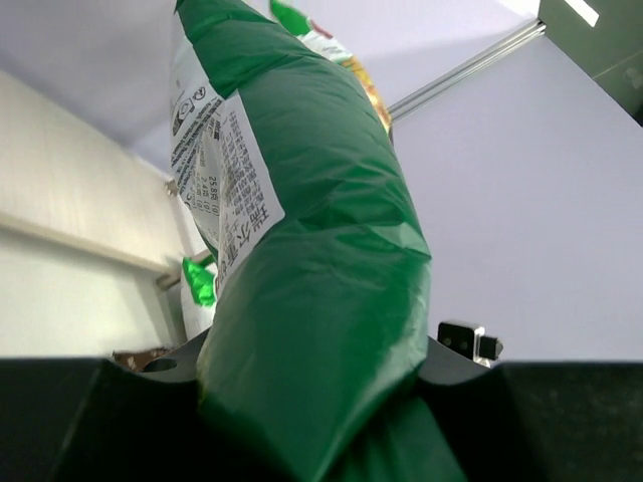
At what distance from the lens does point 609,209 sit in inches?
31.37

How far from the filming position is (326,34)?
0.516 metres

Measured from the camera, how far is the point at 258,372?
0.202 ft

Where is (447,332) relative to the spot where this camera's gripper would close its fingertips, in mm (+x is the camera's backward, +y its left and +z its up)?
(-265, -134, -74)

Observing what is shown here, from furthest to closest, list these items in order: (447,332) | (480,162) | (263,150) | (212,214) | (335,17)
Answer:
(480,162)
(335,17)
(447,332)
(212,214)
(263,150)

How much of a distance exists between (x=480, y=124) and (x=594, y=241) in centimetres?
36.5

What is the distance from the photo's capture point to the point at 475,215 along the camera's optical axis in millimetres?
888

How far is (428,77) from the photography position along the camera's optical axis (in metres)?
0.966

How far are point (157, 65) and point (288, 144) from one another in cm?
68.0

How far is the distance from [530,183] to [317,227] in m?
0.916

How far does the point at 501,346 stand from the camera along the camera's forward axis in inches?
15.89

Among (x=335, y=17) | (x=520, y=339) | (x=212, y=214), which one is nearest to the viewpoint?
(x=212, y=214)

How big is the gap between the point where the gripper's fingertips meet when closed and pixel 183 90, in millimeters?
100

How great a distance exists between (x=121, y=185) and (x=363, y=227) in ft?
1.852

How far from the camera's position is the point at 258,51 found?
0.149 metres

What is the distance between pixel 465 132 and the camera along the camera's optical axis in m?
0.948

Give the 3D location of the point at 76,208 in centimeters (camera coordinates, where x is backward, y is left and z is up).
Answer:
(-45.0, 28.5, 4.2)

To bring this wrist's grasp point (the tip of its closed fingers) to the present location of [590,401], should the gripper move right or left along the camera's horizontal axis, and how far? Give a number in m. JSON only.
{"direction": "right", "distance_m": 0.024}

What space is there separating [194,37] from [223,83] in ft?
0.155

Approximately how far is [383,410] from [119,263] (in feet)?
1.947

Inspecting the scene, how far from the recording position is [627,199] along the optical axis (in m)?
0.790

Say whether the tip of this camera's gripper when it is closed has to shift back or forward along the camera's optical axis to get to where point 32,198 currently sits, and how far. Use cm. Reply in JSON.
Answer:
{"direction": "forward", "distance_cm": 24.8}

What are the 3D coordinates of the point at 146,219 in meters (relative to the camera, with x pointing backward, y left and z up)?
(-0.572, 0.260, 0.037)

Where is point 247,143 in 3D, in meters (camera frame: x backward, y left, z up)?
(-0.113, 0.022, 0.029)

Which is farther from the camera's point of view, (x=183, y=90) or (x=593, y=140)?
(x=593, y=140)
